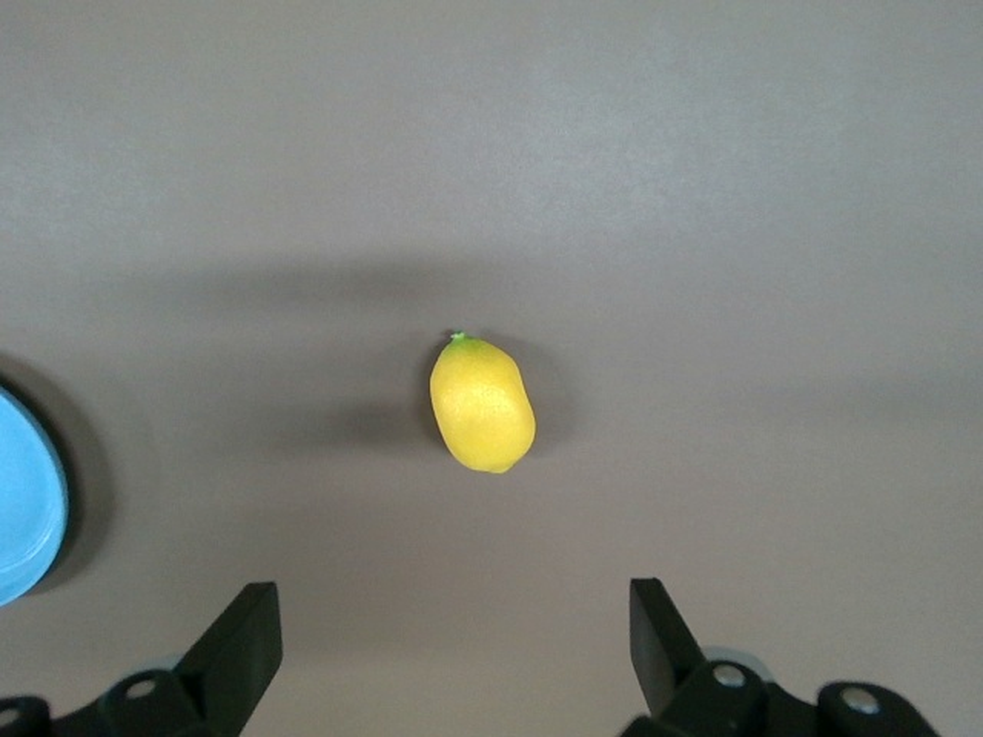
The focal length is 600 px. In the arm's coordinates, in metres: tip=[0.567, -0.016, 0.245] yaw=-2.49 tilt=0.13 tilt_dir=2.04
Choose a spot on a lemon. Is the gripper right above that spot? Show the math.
Lemon: pixel (481, 406)
Where the gripper would land: (481, 392)
Error right in the picture ≈ 0.000 m
Error up in the picture ≈ -0.008 m
Picture right, in the arm's axes = (cos(yaw), sin(yaw)) = (cos(-2.49), sin(-2.49)) = (-0.795, -0.606)
Picture up, in the arm's axes = (-sin(yaw), cos(yaw)) = (0.606, -0.795)
Move = error right × picture right + error up × picture up = 0.000 × (-0.795, -0.606) + (-0.008) × (0.606, -0.795) = (-0.005, 0.006) m
Goal = tip + move = (0.567, -0.016) + (-0.005, 0.006) = (0.562, -0.010) m
Length of the move = √((-0.005)² + 0.006²) = 0.008 m
Lined up (within 0.02 m)? 0.008 < 0.02, so yes
